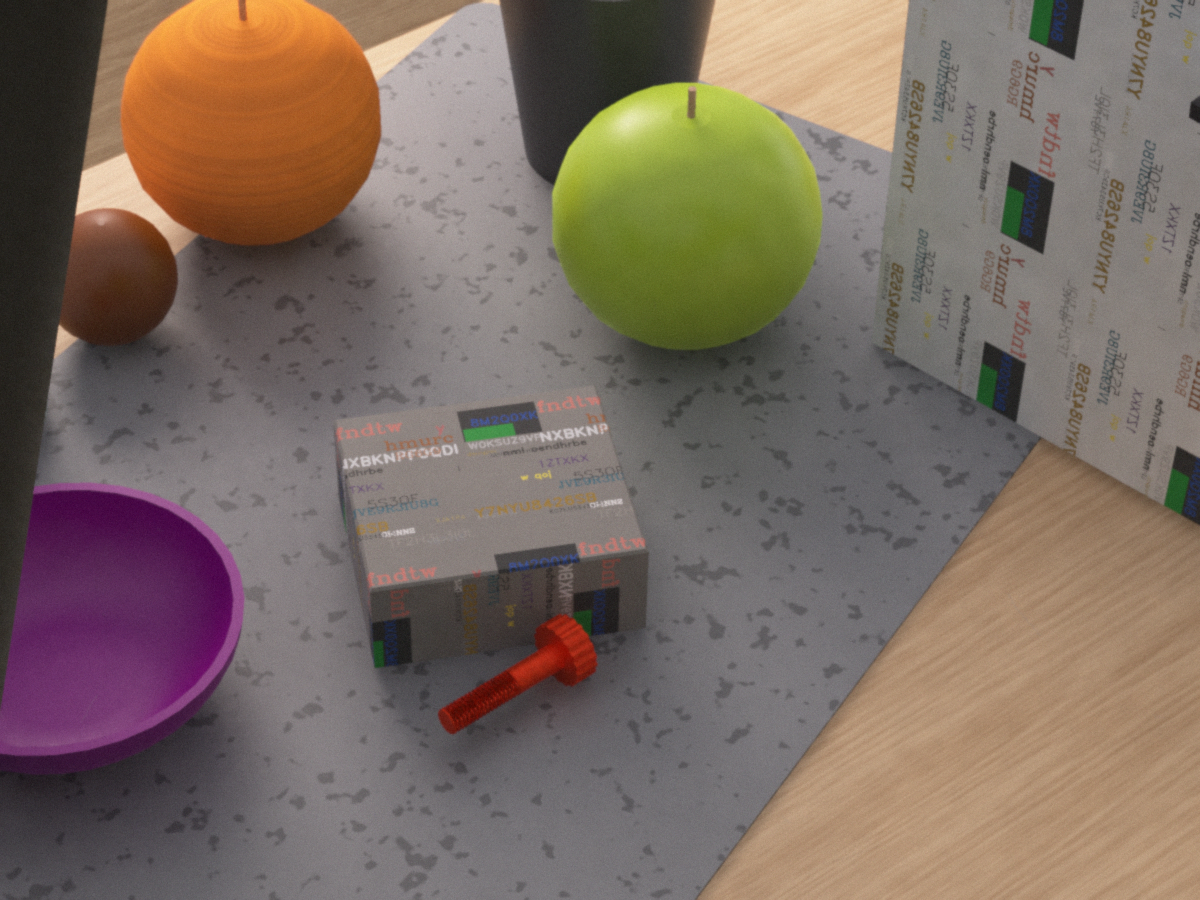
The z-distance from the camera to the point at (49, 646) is 78.5 cm.
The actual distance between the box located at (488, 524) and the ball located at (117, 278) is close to 15.4 cm.
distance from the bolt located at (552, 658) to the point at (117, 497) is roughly 13.3 cm
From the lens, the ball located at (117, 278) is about 85.3 cm away.
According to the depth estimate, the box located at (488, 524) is 78.2 cm from the camera.
